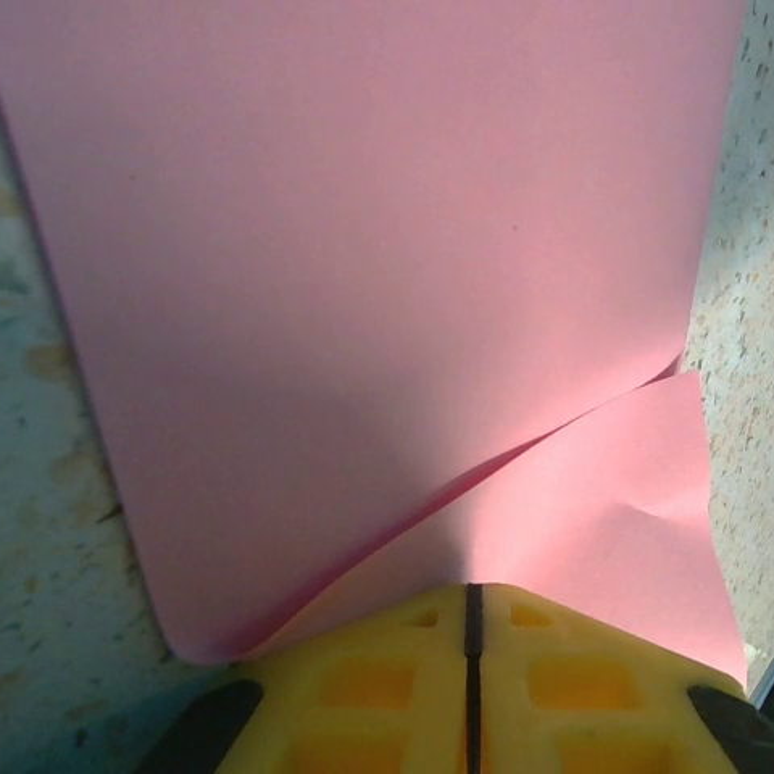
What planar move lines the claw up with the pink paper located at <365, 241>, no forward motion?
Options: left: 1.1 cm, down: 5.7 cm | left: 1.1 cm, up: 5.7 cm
left: 1.1 cm, up: 5.7 cm
